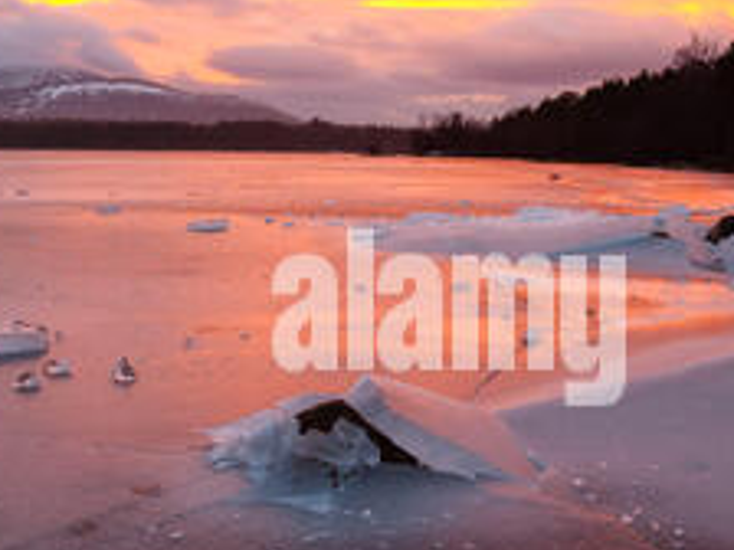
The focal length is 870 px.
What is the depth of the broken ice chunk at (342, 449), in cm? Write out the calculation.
Edge pixels: (294, 449), (379, 449)
Physical size ≈ 32.4 cm
Size in pixels = 379 - 294 = 85 px
Distance = focal length * physical size / size in pixels = 870 * 32.4 / 85 = 331.6 cm
